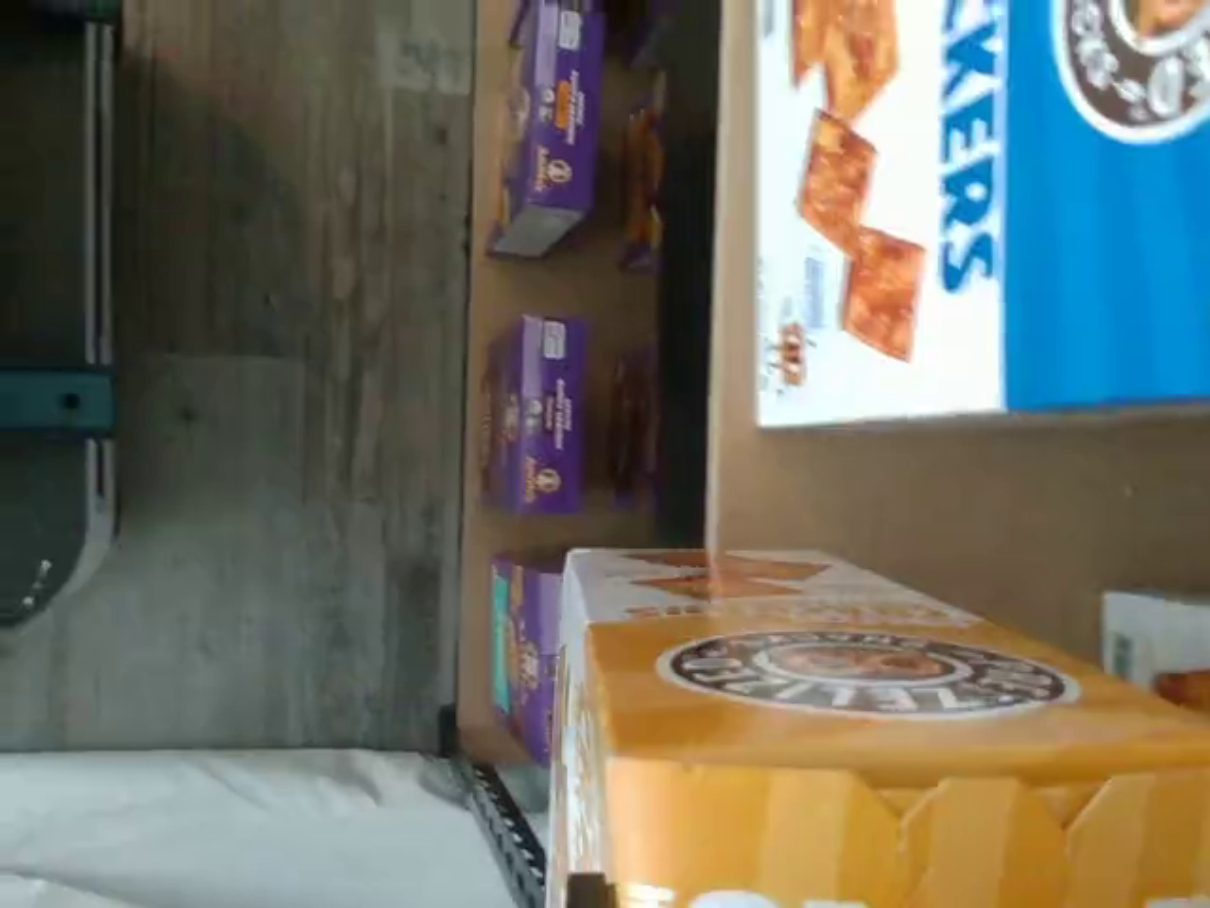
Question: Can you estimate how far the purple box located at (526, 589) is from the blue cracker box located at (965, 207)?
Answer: 0.640 m

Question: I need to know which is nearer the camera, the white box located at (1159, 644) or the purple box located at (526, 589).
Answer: the white box

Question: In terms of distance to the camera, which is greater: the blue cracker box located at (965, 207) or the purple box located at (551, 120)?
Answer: the purple box

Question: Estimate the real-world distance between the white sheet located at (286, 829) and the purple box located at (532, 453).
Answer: 0.412 m

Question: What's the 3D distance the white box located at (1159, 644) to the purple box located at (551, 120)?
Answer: 0.575 m

